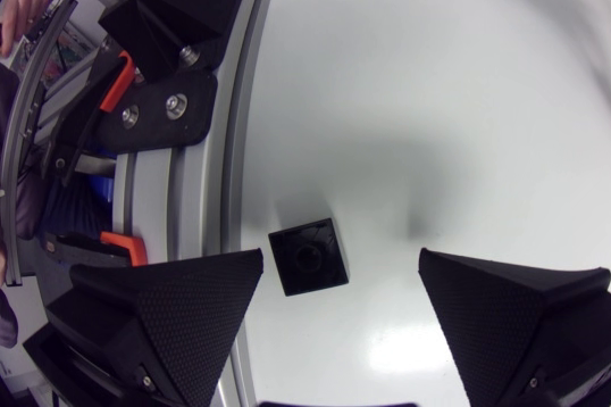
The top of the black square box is 22 mm above the table.
